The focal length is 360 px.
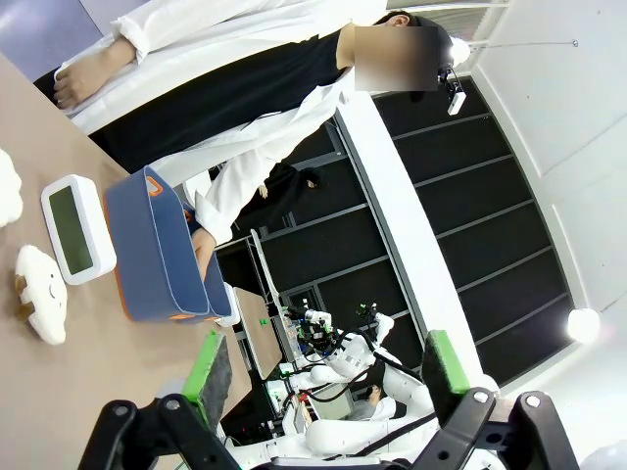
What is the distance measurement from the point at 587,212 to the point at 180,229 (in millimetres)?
4474

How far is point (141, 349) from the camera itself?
524 millimetres

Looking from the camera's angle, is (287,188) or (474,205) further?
(474,205)

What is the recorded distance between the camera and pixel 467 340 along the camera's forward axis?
3.95 metres

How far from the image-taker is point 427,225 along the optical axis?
4192 millimetres

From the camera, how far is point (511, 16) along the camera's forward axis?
3.36 meters

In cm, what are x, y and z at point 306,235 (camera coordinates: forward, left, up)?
(423.0, 8.4, 5.9)

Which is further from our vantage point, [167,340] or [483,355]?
[483,355]

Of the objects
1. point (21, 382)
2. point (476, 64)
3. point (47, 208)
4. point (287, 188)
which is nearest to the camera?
point (21, 382)

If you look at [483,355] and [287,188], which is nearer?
[287,188]

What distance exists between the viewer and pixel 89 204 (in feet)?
1.27

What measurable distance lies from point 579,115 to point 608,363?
299.8cm

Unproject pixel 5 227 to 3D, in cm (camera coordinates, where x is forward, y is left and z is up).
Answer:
(28.2, 33.6, 1.4)

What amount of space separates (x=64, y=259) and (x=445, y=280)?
13.758ft

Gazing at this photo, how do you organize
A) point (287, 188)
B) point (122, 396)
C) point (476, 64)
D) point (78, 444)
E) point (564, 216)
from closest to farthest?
point (78, 444) < point (122, 396) < point (287, 188) < point (564, 216) < point (476, 64)

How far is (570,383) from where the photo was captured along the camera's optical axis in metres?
3.25

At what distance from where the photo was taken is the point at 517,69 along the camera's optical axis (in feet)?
12.20

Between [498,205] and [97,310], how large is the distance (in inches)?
187.72

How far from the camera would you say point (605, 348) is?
3.35 m

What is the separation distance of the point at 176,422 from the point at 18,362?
0.30 meters

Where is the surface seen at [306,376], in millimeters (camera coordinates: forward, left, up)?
(2062, 43, -830)

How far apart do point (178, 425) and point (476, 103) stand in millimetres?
5511

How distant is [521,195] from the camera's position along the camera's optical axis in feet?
14.12
